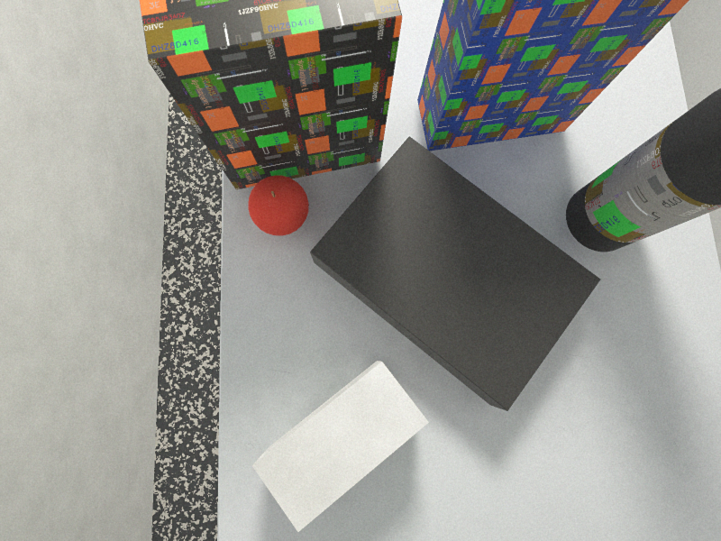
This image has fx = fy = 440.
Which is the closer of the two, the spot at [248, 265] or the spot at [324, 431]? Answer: the spot at [324, 431]
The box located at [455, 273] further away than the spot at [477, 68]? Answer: yes
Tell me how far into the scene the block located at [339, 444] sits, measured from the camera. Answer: 14.3 in
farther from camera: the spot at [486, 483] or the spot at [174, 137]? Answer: the spot at [174, 137]
